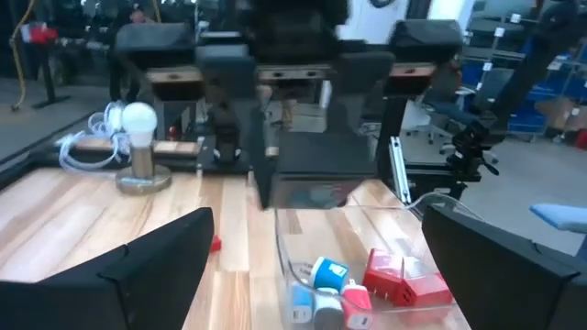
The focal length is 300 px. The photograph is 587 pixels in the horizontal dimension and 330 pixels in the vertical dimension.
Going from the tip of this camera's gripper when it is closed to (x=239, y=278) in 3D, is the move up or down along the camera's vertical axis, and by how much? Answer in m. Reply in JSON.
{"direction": "down", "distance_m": 0.121}

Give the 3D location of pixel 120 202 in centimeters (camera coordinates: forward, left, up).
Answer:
(50.7, 30.1, -5.9)

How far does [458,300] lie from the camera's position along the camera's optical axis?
3.48 inches

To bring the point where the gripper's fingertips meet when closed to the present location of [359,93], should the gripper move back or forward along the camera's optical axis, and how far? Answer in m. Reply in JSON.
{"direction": "forward", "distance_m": 0.054}

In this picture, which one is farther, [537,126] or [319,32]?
[537,126]

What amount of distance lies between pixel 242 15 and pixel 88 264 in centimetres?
14.1

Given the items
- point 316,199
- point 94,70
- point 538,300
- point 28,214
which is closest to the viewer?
point 538,300

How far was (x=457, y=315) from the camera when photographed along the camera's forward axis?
0.353 meters

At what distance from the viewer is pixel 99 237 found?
16.39 inches

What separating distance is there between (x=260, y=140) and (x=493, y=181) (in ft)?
12.581

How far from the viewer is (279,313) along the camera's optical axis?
33.4cm

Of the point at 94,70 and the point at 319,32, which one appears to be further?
the point at 94,70

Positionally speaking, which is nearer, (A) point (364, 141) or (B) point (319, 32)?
(A) point (364, 141)

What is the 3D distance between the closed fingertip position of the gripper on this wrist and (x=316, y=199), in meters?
0.025

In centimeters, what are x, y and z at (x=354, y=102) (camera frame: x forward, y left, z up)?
(16.3, -3.2, 3.6)

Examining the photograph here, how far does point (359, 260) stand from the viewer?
43.4 cm

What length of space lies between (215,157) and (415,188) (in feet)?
1.636

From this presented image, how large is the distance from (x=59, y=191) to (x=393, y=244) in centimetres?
58.3

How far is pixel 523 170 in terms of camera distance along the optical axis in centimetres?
364.1

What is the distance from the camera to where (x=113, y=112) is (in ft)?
2.122

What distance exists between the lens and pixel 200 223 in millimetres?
93

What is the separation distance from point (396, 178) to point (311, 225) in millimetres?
262

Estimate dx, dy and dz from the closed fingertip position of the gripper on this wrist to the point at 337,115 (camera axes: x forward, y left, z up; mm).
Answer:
(52, -13, 48)

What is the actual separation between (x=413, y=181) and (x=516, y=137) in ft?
17.927

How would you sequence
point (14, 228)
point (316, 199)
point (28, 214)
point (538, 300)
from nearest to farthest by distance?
point (538, 300) < point (316, 199) < point (14, 228) < point (28, 214)

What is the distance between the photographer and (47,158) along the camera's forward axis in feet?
1.933

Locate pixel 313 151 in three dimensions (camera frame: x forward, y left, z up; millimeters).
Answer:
(112, -7, 6)
